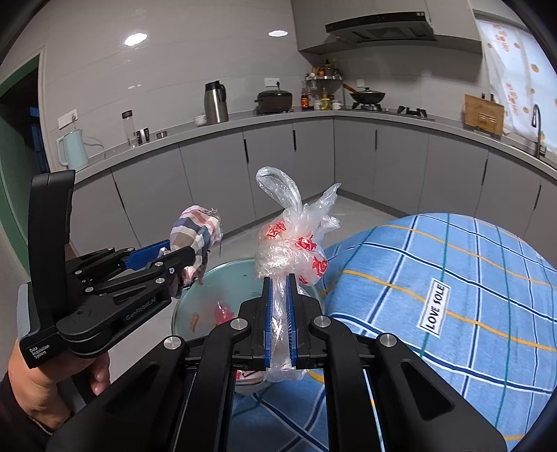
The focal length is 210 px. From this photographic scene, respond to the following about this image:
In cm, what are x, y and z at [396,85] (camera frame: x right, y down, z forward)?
(109.5, -129.4, 140.1)

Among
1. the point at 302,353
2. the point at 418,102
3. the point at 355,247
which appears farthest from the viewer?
the point at 418,102

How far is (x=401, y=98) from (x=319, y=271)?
2069 mm

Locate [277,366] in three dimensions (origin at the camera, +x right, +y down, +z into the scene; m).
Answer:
(0.001, 0.076, 0.101)

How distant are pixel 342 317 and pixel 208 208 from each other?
1.16 m

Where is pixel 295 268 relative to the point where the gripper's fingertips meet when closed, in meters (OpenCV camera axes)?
(0.012, -0.011, 0.005)

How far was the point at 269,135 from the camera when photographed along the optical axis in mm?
1305

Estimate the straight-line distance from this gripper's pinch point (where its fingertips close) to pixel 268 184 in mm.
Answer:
102

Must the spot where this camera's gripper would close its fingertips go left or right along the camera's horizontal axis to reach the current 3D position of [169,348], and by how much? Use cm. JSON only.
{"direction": "left", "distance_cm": 4.0}

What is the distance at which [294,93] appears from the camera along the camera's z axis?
1.88 metres

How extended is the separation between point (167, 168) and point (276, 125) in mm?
744

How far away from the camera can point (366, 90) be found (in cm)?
141.7

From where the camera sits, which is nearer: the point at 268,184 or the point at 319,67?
the point at 268,184

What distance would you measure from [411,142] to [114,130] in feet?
6.80

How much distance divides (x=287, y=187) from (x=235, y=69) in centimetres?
186.0

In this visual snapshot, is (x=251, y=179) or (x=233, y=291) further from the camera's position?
(x=251, y=179)

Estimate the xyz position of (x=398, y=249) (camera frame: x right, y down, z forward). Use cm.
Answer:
(20.5, 3.5, 31.5)

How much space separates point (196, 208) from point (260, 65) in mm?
1967

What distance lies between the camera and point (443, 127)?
0.89 meters

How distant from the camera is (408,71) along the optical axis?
1230 millimetres

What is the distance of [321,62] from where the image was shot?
1.81m

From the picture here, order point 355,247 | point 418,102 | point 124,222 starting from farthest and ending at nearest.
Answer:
point 418,102, point 124,222, point 355,247

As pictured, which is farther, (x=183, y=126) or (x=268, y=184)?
(x=183, y=126)

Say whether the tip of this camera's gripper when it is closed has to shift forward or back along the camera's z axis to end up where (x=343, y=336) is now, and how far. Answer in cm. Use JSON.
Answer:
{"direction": "back", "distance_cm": 5.8}

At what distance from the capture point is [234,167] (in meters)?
1.25

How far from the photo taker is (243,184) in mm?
1340

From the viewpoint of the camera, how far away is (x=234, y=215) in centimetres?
139.6
